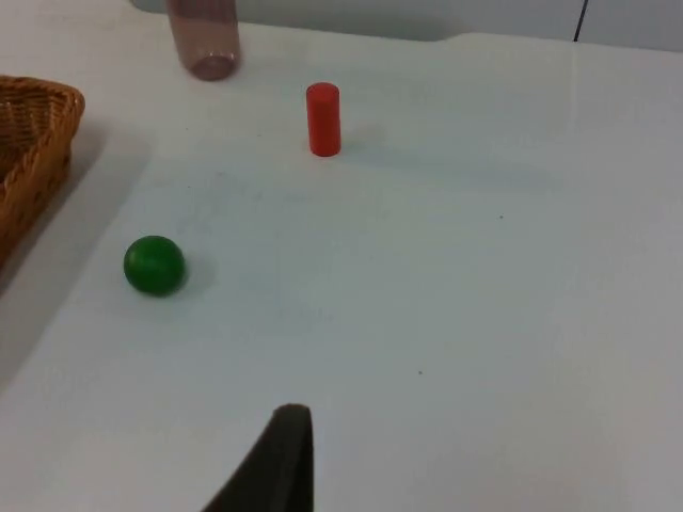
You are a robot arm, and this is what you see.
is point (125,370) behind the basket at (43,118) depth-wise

Nope.

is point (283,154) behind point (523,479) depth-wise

Yep.

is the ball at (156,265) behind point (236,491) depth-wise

Yep.

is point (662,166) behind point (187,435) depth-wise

Yep.

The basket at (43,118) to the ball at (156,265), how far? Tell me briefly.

Estimated: 21.5 centimeters.

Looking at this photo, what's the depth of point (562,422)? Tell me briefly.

42.0 centimeters or so.

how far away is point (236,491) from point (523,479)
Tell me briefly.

approx 34.7 centimeters

